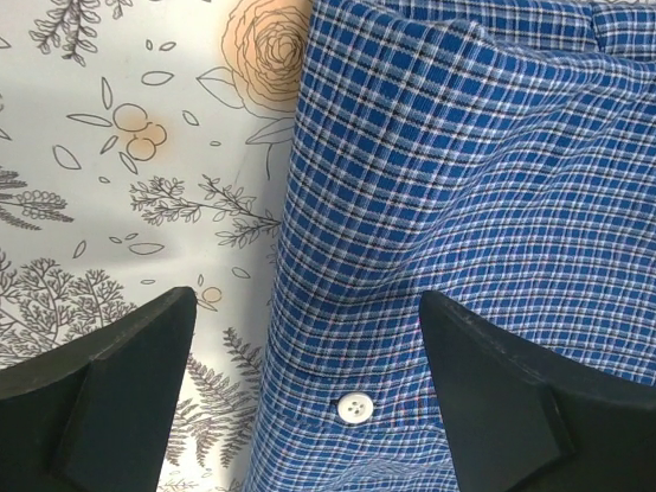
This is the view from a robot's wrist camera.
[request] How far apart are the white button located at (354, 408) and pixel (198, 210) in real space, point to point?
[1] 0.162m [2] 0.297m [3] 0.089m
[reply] [3] 0.089m
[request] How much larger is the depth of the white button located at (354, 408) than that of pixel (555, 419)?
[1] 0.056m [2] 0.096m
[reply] [2] 0.096m
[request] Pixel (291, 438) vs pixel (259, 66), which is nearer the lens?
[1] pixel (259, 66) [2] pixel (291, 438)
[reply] [1] pixel (259, 66)
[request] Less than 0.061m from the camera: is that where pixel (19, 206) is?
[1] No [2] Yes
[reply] [1] No
